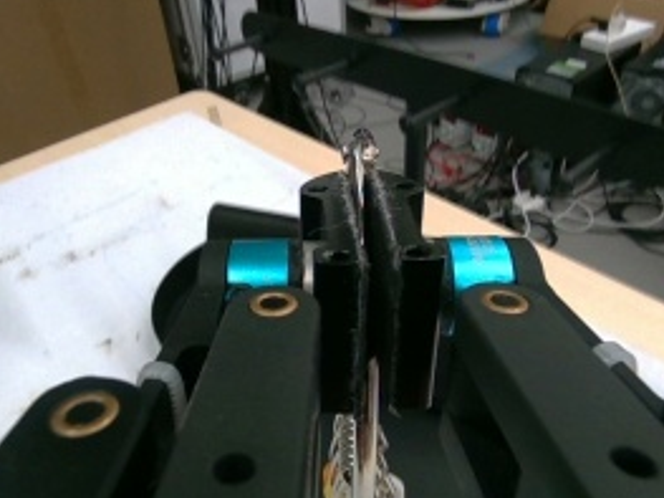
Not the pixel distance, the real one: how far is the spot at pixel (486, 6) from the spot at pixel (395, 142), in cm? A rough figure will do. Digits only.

117

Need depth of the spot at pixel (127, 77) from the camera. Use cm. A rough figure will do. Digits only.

190

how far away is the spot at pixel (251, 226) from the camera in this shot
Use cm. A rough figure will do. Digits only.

35

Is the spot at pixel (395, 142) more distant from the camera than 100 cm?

yep

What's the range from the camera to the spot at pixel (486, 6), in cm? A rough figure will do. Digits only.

263

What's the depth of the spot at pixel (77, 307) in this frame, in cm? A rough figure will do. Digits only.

42

